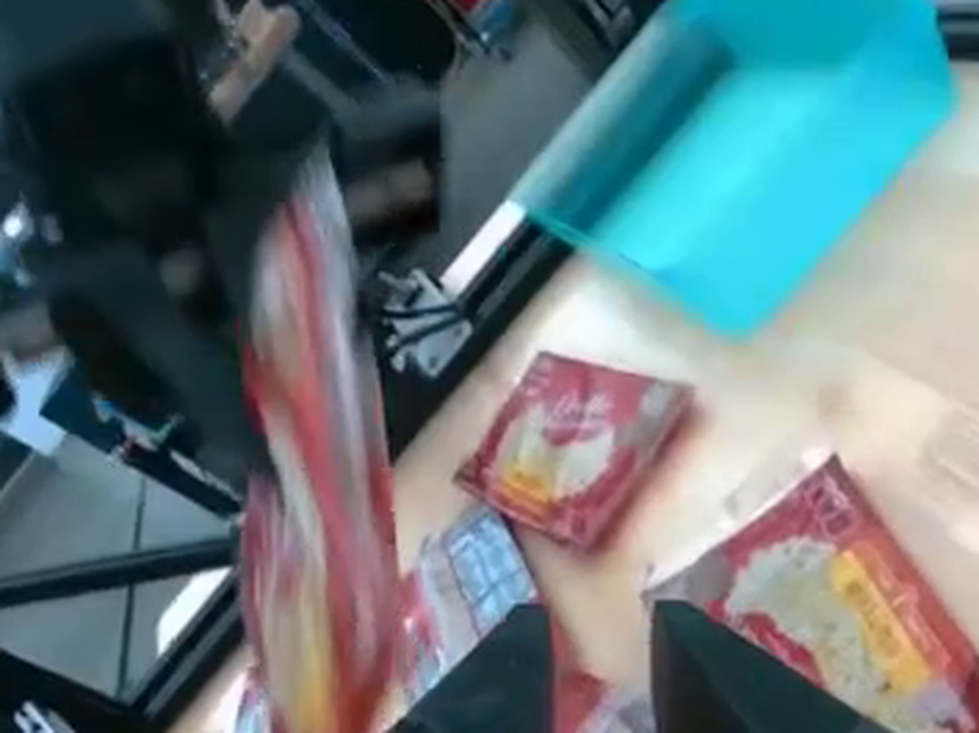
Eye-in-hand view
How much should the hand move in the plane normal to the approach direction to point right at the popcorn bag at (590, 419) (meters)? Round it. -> right 0.04 metres / down 0.09 metres
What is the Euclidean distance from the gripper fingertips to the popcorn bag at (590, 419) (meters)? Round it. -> 0.41 metres
